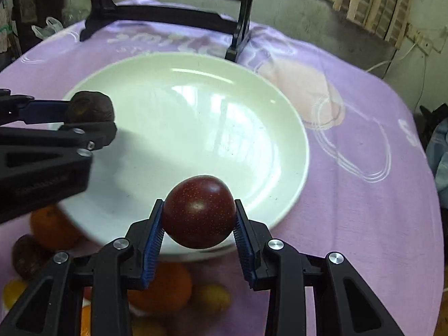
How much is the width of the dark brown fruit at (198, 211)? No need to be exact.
4 centimeters
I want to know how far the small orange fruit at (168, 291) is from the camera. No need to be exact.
10 centimeters
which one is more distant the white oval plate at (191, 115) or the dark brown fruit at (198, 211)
the white oval plate
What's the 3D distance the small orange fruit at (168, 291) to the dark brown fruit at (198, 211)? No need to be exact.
5 centimeters
